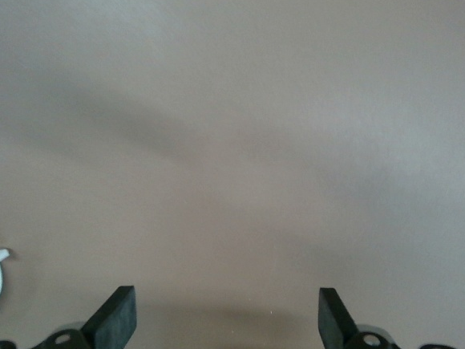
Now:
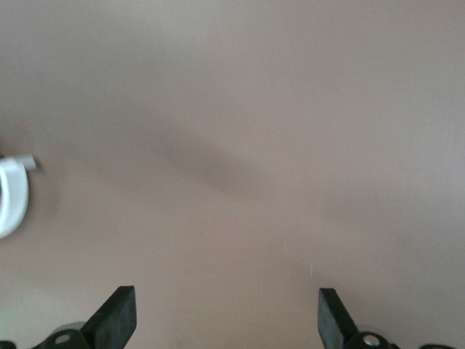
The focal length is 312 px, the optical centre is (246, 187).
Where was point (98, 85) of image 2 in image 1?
[68, 180]
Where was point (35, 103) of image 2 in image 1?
[2, 198]
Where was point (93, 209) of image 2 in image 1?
[73, 284]
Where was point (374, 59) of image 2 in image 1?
[310, 154]
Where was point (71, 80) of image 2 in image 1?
[39, 177]
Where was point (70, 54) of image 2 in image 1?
[35, 155]
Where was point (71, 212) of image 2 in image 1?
[51, 289]
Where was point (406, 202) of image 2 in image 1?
[339, 254]
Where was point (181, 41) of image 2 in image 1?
[147, 142]
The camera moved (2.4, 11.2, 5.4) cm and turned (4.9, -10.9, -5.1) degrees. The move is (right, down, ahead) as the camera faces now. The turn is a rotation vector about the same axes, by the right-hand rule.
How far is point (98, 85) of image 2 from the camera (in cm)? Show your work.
Match in image 1: (68, 180)
Lens distortion: small
Without the rotation = (68, 180) rotated by (-4.9, 10.9, 5.1) degrees = (140, 194)
Parallax in y = 194 − 85 = 109 px
Pixels from centre = 194 − 187 = 7 px
Depth = (focal length × move down − pixels from centre × move ahead) ÷ parallax = (312 × 11.2 − 7 × 5.4) ÷ 109 = (3494.4 − 37.8) ÷ 109 = 3456.6 ÷ 109 = 31.7 cm
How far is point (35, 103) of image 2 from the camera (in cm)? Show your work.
Match in image 1: (2, 198)
Lens distortion: small
Without the rotation = (2, 198) rotated by (-4.9, 10.9, 5.1) degrees = (84, 205)
Parallax in y = 205 − 103 = 102 px
Pixels from centre = 205 − 187 = 18 px
Depth = (focal length × move down − pixels from centre × move ahead) ÷ parallax = (312 × 11.2 − 18 × 5.4) ÷ 102 = (3494.4 − 97.2) ÷ 102 = 3397.2 ÷ 102 = 33.3 cm
